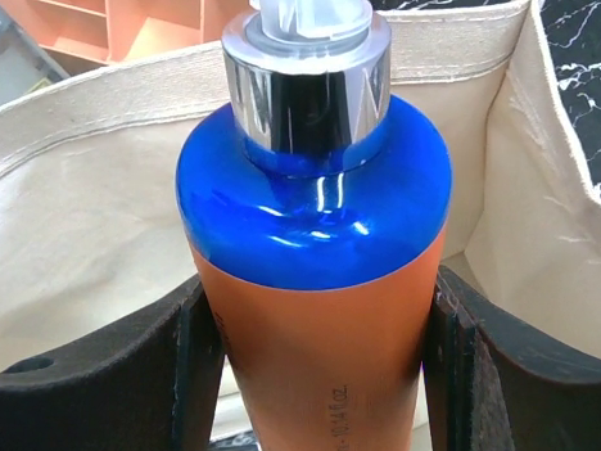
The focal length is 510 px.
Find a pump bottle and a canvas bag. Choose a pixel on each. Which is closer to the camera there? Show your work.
Pump bottle: at (313, 179), depth ~ 8.5 cm
Canvas bag: at (63, 226), depth ~ 22.9 cm
Depths: 8.5 < 22.9
Closer to the camera: pump bottle
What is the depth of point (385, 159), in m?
0.089
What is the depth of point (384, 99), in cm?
8.4
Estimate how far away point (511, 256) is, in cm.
25.6
